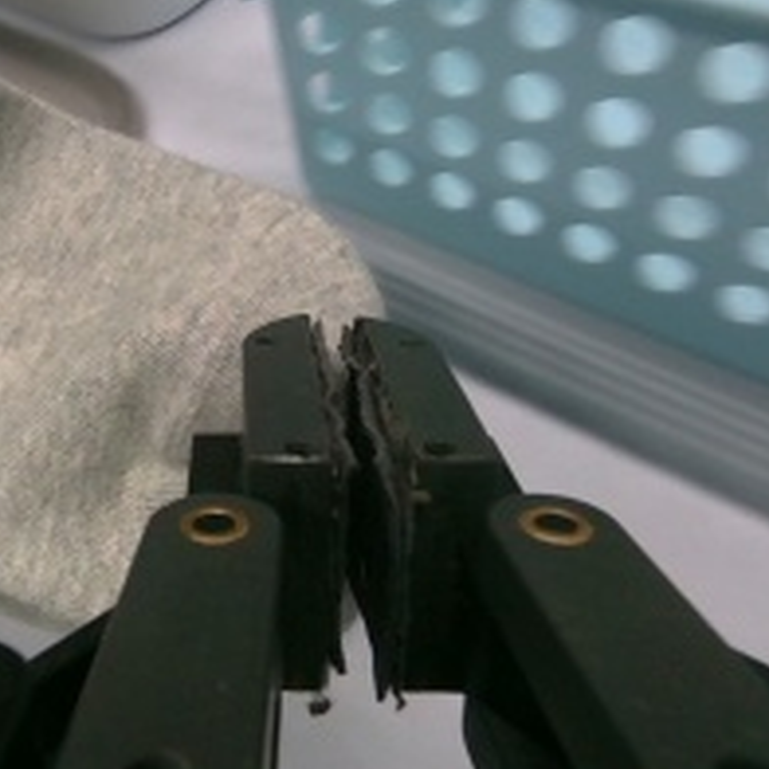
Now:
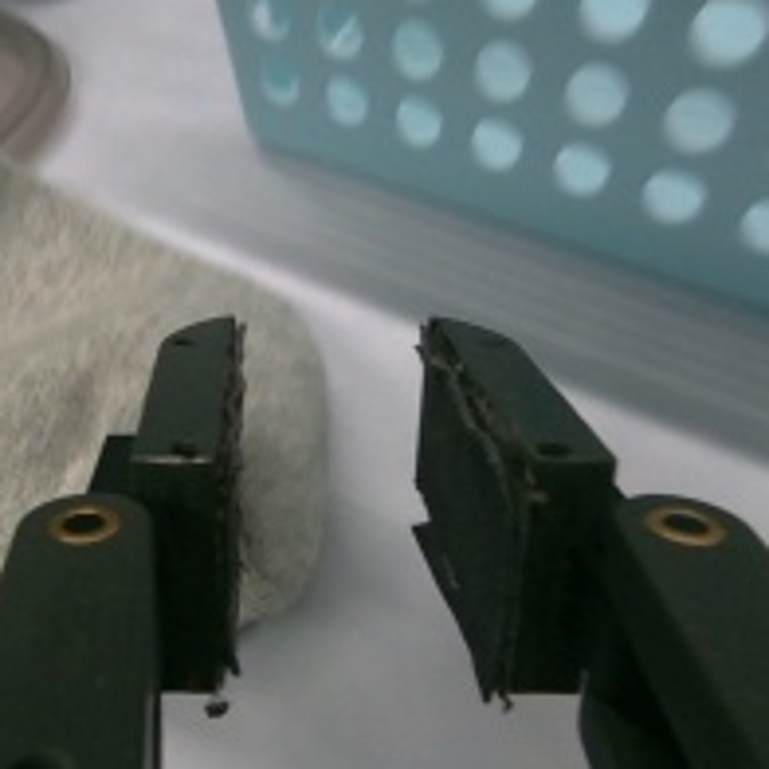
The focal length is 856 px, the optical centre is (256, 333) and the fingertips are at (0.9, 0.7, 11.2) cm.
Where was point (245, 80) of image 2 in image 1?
[299, 129]
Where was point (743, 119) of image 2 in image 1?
[718, 215]
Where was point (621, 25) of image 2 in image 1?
[620, 133]
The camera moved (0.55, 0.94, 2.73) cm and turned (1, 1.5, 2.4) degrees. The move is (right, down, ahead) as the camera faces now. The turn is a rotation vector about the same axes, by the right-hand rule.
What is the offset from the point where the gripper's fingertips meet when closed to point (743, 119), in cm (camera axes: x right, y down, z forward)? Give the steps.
Match in image 1: (718, 215)
Lens distortion: small
With the camera's turn undone = (718, 215) rotated by (-1, -1.5, -2.4) degrees = (683, 213)
Disparity in y = 213 - 119 = 94 px
Pixels from centre = 213 - 333 = -120 px
Depth = (focal length * move down - pixels from centre * move ahead) / disparity = (856 * 0.94 - (-120) * 2.73) / 94 = (804.64 - (-327.6)) / 94 = 1132.24 / 94 = 12.0 cm
Right of the camera = (x - centre x) * depth / focal length = (743 - 256) * 12.0 / 856 = 6.8 cm
Down from the camera = (y - centre y) * depth / focal length = (119 - 333) * 12.0 / 856 = -3.0 cm
Offset = (right, down, depth) - fingertips = (6.8, -3.0, 12.0) - (0.9, 0.7, 11.2) = (5.9, -3.7, 0.8) cm
Between the fingers? no
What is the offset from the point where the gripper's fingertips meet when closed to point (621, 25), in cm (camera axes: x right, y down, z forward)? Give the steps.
Match in image 1: (620, 133)
Lens distortion: small
With the camera's turn undone = (620, 133) rotated by (-1, -1.5, -2.4) degrees = (584, 136)
Disparity in y = 136 - 25 = 111 px
Pixels from centre = 136 - 333 = -197 px
Depth = (focal length * move down - pixels from centre * move ahead) / disparity = (856 * 0.94 - (-197) * 2.73) / 111 = (804.64 - (-537.81)) / 111 = 1342.45 / 111 = 12.1 cm
Right of the camera = (x - centre x) * depth / focal length = (621 - 256) * 12.1 / 856 = 5.2 cm
Down from the camera = (y - centre y) * depth / focal length = (25 - 333) * 12.1 / 856 = -4.4 cm
Offset = (right, down, depth) - fingertips = (5.2, -4.4, 12.1) - (0.9, 0.7, 11.2) = (4.3, -5.1, 0.9) cm
Between the fingers? no
